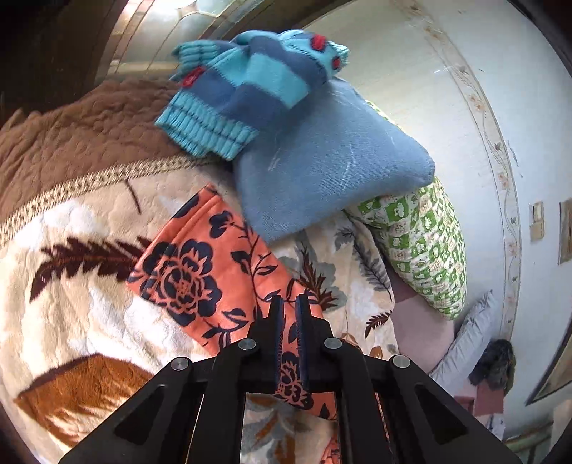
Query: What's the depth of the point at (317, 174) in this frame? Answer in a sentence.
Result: From where the picture was taken, the point at (317, 174) is about 25.2 cm away.
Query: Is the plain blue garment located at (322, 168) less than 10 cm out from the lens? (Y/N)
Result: N
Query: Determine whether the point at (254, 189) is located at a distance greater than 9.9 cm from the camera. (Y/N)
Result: Y
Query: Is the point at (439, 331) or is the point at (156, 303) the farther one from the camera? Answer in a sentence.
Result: Comparing the point at (439, 331) with the point at (156, 303), the object at greater depth is the point at (439, 331).
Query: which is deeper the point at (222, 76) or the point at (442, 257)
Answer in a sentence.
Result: Depth comparison of the point at (222, 76) and the point at (442, 257): the farther is the point at (442, 257).
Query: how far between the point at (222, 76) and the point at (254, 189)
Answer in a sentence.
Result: As the crow flies, the point at (222, 76) to the point at (254, 189) is 12.8 cm.
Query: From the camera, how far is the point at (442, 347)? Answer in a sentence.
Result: The z-distance from the camera to the point at (442, 347) is 69.0 cm.
